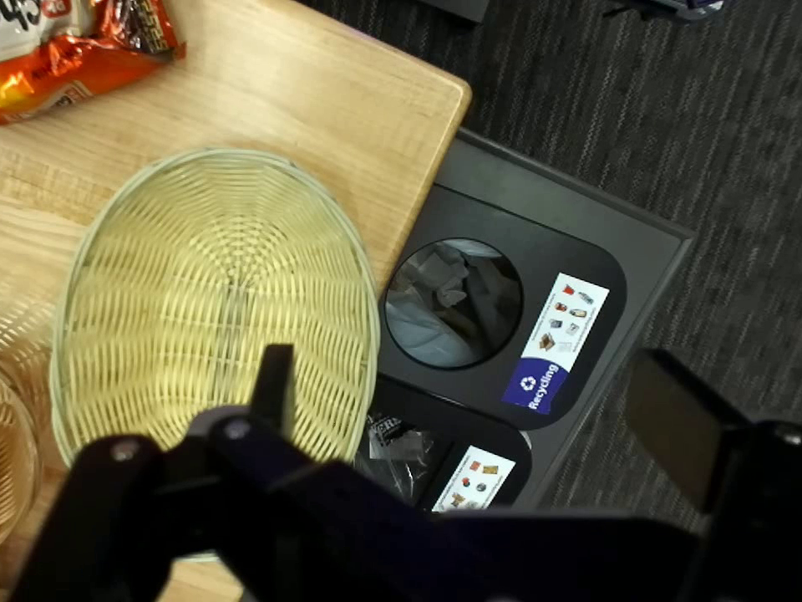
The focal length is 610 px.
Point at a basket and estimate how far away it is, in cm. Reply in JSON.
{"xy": [221, 270], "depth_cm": 35.2}
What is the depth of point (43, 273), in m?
0.358
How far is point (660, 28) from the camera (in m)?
1.224
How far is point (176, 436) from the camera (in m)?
0.385
